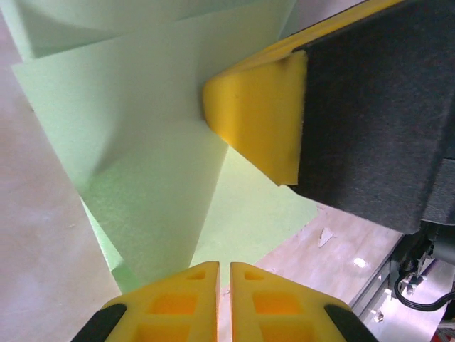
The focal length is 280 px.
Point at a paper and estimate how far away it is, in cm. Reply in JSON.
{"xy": [116, 102], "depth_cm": 7.5}
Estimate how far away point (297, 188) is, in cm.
7.4
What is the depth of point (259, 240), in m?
0.133
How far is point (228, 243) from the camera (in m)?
0.120
